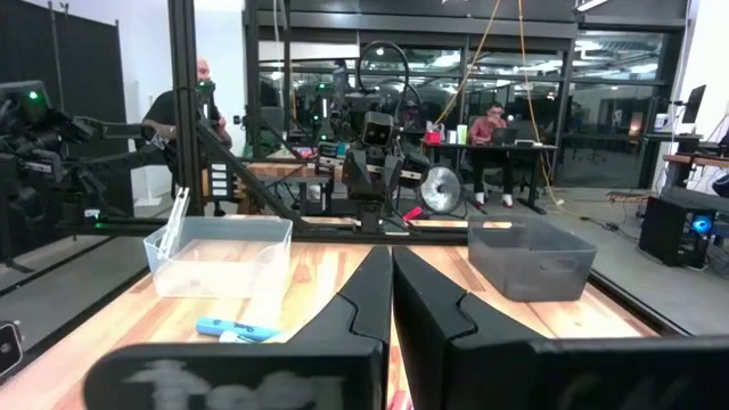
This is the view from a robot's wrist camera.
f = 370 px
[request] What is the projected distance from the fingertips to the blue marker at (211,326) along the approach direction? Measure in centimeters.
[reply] 25.8 cm in the pointing direction.
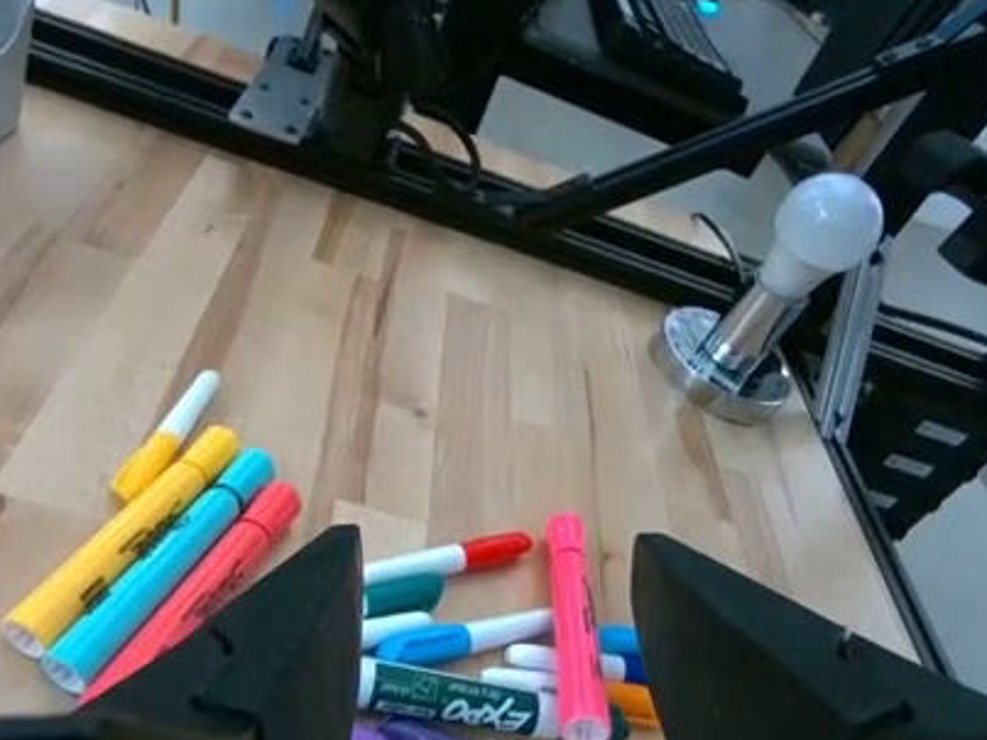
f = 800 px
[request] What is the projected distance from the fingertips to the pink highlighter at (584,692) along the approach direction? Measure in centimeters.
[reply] 14.2 cm in the pointing direction.
